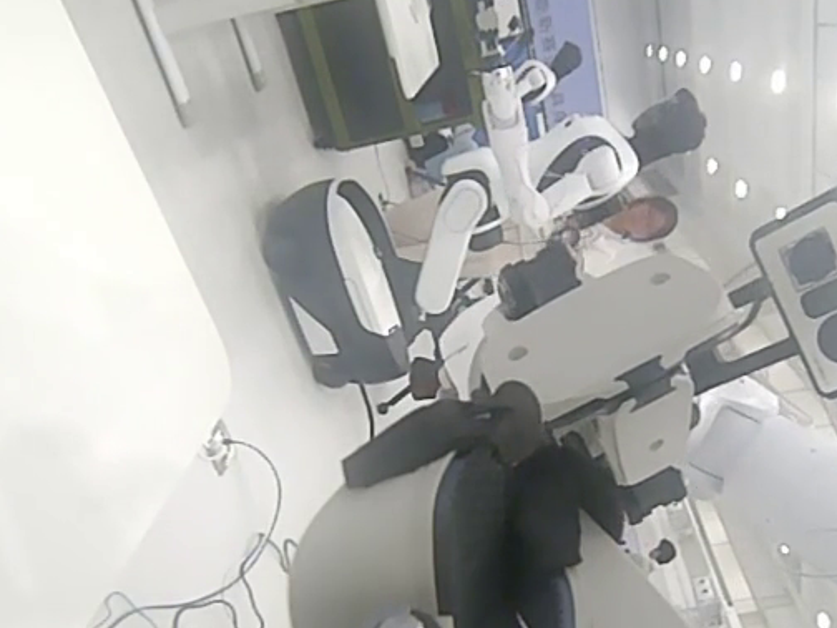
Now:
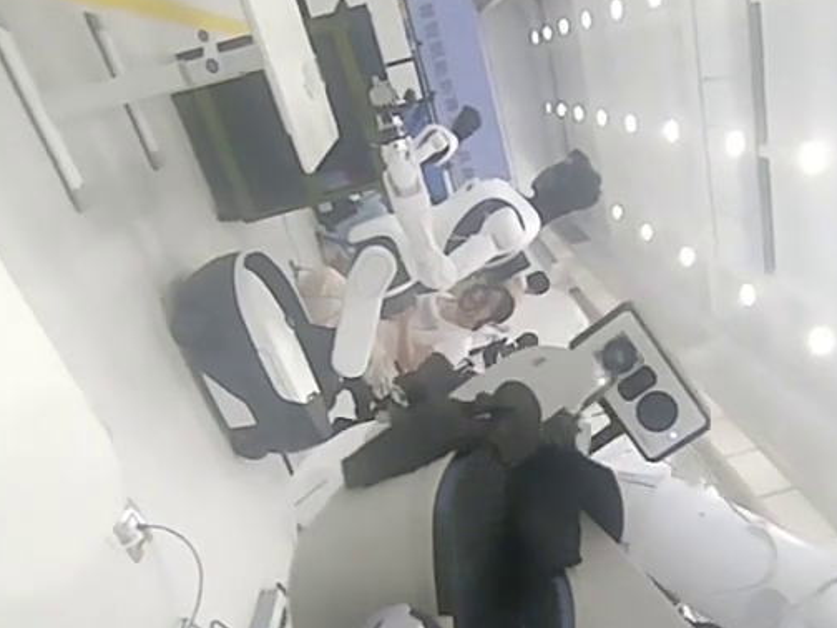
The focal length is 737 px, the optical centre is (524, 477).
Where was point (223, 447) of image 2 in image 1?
[305, 374]
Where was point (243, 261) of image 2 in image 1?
[336, 189]
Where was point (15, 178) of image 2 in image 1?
[126, 89]
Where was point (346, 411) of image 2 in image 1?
[424, 350]
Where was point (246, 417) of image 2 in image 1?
[329, 346]
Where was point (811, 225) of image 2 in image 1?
out of view
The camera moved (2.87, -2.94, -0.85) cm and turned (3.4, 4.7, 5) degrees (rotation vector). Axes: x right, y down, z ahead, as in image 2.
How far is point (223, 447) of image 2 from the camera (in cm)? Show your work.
Match in image 1: (305, 374)
Lens distortion: small
With the camera's turn undone = (305, 374) rotated by (-3.4, -4.7, -5) degrees = (232, 438)
Disparity in x = 232 − 223 = 9 px, too small to triangulate
Depth by eye ≈ 248.2 cm
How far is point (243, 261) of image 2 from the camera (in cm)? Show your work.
Match in image 1: (336, 189)
Lens distortion: small
With the camera's turn undone = (336, 189) rotated by (-3.4, -4.7, -5) degrees = (252, 252)
Disparity in x = 252 − 243 = 9 px, too small to triangulate
Depth by eye ≈ 237.5 cm
